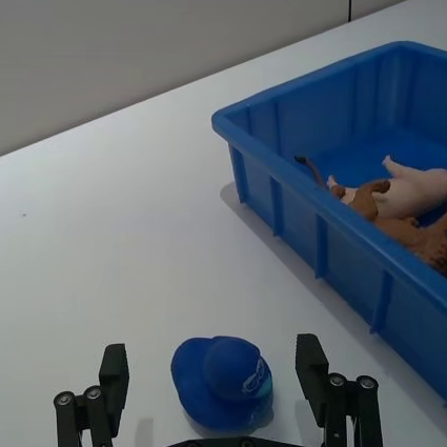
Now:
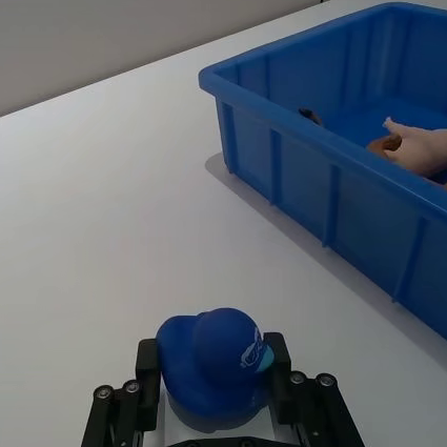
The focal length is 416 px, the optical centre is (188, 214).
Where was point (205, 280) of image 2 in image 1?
[211, 304]
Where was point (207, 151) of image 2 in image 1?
[223, 180]
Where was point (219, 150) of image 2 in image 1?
[233, 181]
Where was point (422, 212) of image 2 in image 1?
[383, 266]
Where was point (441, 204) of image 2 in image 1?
[396, 261]
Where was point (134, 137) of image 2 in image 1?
[159, 163]
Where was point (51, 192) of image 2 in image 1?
[84, 216]
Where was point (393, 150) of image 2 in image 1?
[383, 193]
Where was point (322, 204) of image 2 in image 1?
[314, 242]
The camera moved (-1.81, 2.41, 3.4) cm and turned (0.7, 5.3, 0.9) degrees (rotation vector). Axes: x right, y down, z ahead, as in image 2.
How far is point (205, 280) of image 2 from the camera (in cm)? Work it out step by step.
Same point in image 1: (211, 304)
Lens distortion: small
Corrected for the turn = (211, 304) rotated by (-0.7, -5.3, -0.9) degrees = (174, 309)
Parallax in x = 174 - 205 = -31 px
Pixels from centre = 174 - 188 = -14 px
Depth = (focal length * move right - pixels from centre * move ahead) / parallax = (416 * (-1.81) - (-14) * 3.4) / (-31) = (-752.96 - (-47.6)) / (-31) = -705.36 / (-31) = 22.8 cm
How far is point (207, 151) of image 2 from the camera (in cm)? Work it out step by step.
Same point in image 1: (223, 180)
Lens distortion: small
Corrected for the turn = (223, 180) rotated by (-0.7, -5.3, -0.9) degrees = (184, 185)
Parallax in y = 185 - 151 = 34 px
Pixels from centre = 185 - 214 = -29 px
Depth = (focal length * move down - pixels from centre * move ahead) / parallax = (416 * 2.41 - (-29) * 3.4) / 34 = (1002.56 - (-98.6)) / 34 = 1101.16 / 34 = 32.4 cm
